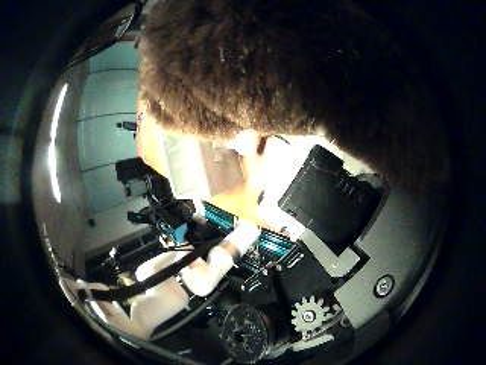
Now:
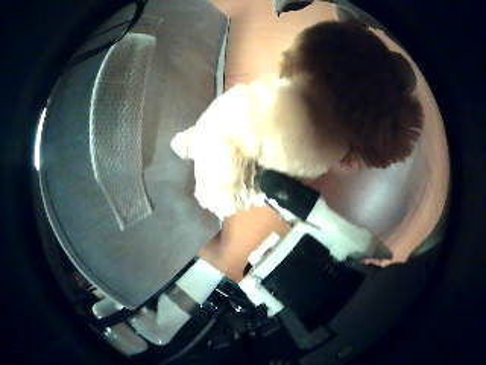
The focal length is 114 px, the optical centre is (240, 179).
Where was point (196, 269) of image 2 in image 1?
[237, 229]
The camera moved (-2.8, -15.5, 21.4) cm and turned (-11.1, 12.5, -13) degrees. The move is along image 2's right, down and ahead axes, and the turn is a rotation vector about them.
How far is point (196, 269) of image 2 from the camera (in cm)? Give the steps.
In image 1: (237, 229)
Lens distortion: too large to triangulate
Estimated depth ≈ 25.5 cm
